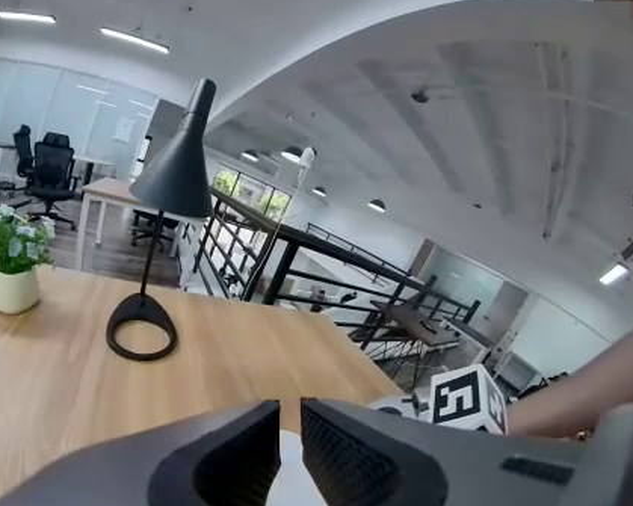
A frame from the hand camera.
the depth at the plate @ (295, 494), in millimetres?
212 mm
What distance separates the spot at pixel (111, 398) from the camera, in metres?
0.211 m
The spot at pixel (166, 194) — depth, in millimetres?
283 mm
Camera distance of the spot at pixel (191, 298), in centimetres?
58.6 cm
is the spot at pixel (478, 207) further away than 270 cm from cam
Yes
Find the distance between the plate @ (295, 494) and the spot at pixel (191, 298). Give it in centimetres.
54.7 cm
